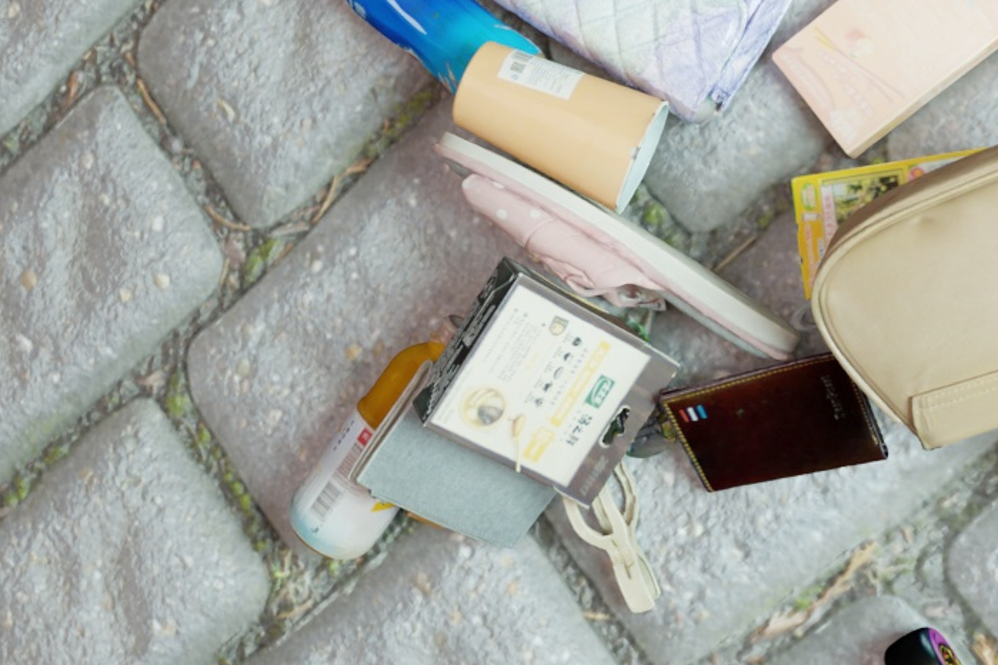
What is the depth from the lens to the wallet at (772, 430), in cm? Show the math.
Edges: (676, 440), (870, 402)
Actual span parallel to the image plane ≈ 12.5 cm
Span in the image = √((870 - 676)² + (440 - 402)²) = 198 px
Focal length ≈ 1310 px
Depth = focal length × actual span / span in the image = 1310 × 12.5 / 198 = 82.7 cm
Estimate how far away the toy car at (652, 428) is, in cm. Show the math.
Edges: (637, 315), (640, 458)
Actual span parallel to the image plane ≈ 9.6 cm
Span in the image = √((640 - 637)² + (458 - 315)²) = 143 px
Depth = focal length × actual span / span in the image = 1310 × 9.6 / 143 = 87.9 cm
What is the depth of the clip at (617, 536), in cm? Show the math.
Edges: (623, 460), (638, 613)
Actual span parallel to the image plane ≈ 10.2 cm
Span in the image = √((638 - 623)² + (613 - 460)²) = 154 px
Depth = focal length × actual span / span in the image = 1310 × 10.2 / 154 = 86.8 cm
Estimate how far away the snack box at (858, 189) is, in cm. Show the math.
Edges: (805, 296), (977, 149)
Actual span parallel to the image plane ≈ 14.2 cm
Span in the image = √((977 - 805)² + (296 - 149)²) = 226 px
Depth = focal length × actual span / span in the image = 1310 × 14.2 / 226 = 82.3 cm
